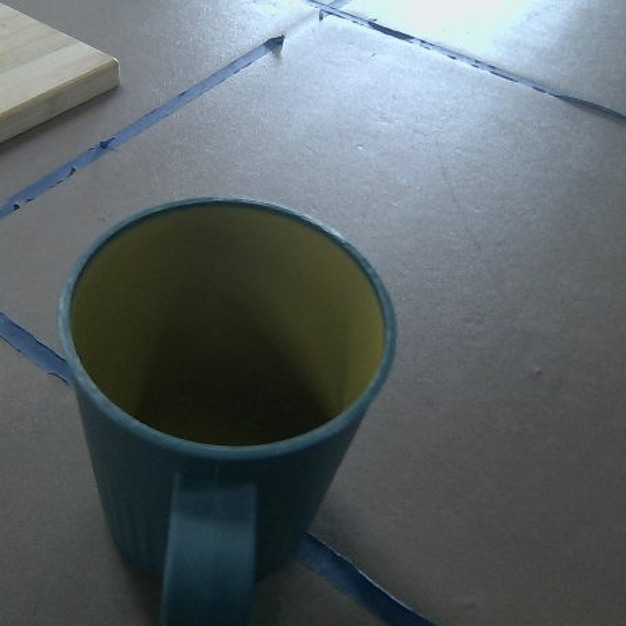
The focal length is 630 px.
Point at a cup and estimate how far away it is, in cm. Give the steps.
Location: (229, 330)
Edge pixels: (115, 542), (288, 210)
Span in the image = √((288 − 115)² + (542 − 210)²) = 374 px
Actual span ≈ 11.5 cm
Depth = focal length × actual span ÷ span in the image = 630 × 11.5 ÷ 374 = 19.4 cm
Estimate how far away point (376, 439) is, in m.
0.24
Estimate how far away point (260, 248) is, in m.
0.19
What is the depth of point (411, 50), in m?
0.47
